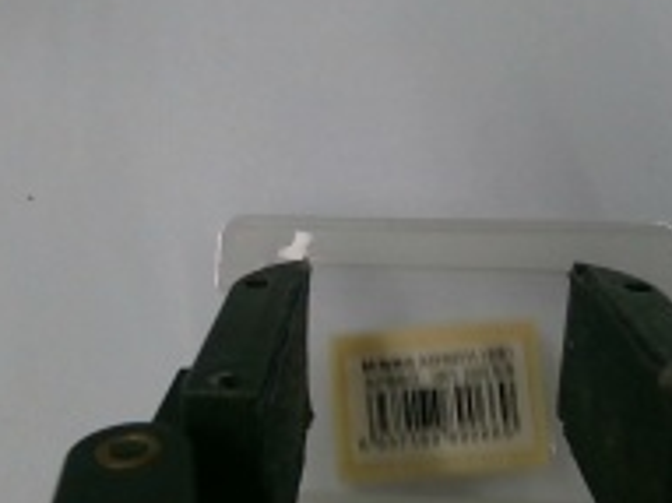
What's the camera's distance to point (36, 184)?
152 millimeters

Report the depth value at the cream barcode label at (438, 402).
115 millimeters

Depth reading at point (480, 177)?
141 millimeters

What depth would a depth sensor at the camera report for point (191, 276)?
142 millimeters

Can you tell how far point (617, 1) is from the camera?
148 millimeters

